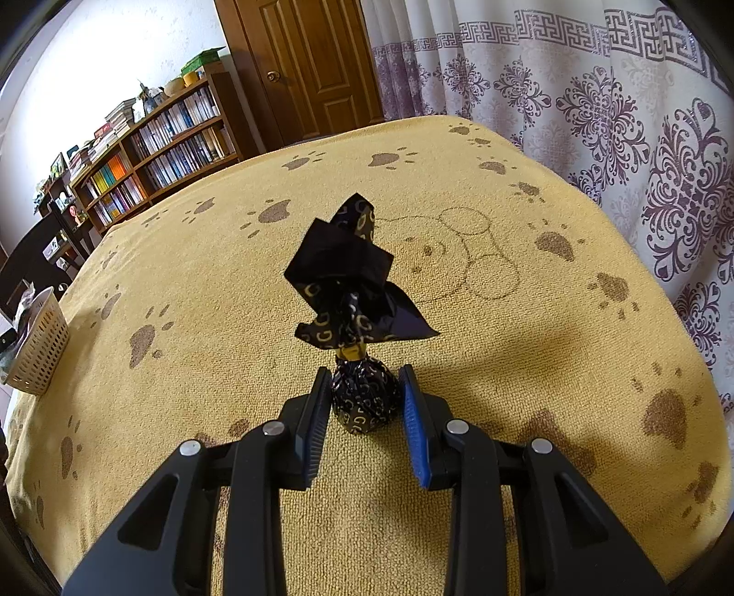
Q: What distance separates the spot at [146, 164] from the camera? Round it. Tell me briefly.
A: Somewhere near 129 centimetres.
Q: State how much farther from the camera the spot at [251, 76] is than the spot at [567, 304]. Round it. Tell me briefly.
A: About 101 centimetres further away.
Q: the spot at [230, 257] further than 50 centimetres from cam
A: nope
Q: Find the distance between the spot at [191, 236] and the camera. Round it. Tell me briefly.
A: The depth is 29 centimetres.
